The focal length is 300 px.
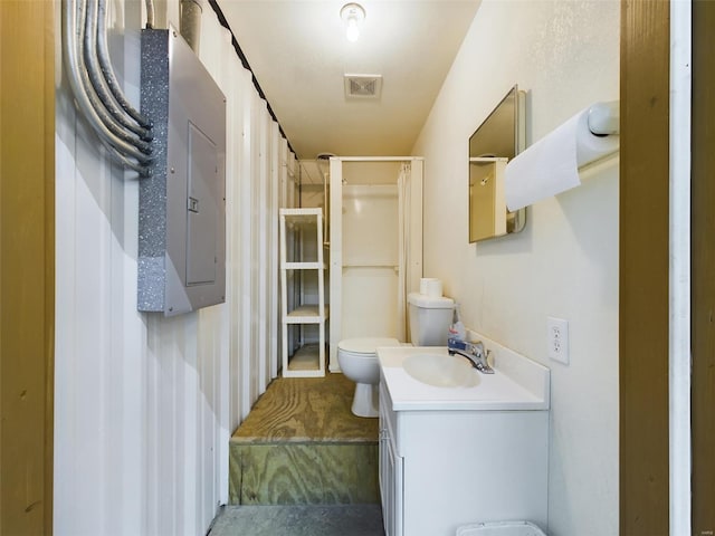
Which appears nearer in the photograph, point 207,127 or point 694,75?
point 694,75

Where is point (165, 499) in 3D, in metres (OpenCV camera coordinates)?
(-0.66, 0.80, 1.03)

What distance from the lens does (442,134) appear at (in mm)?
2029

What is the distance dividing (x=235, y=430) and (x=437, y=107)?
2.45 meters

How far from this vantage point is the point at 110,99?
0.71 meters

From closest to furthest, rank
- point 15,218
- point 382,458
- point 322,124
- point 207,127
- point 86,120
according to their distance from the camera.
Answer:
point 15,218 → point 86,120 → point 207,127 → point 382,458 → point 322,124

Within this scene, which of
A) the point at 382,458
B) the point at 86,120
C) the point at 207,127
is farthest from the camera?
the point at 382,458

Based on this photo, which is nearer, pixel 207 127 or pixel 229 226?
pixel 207 127

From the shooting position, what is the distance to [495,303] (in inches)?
50.4

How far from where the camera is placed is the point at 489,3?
1.31 meters

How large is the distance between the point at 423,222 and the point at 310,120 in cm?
131

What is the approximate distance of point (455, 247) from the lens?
1.79 metres

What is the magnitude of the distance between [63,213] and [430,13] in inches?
66.2

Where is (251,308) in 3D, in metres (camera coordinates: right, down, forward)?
(-0.69, 0.27, 1.96)

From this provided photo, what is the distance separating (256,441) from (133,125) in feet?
4.87

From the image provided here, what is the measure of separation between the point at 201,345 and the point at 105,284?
561 millimetres

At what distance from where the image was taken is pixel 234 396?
1.65 metres

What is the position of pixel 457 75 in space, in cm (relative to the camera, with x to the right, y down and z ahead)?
(58, -111, 172)

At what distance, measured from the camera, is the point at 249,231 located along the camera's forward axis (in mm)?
1871

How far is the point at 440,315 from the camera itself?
174 centimetres

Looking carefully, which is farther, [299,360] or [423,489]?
[299,360]

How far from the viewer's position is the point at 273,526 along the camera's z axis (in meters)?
1.41

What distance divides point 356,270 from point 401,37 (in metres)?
1.88
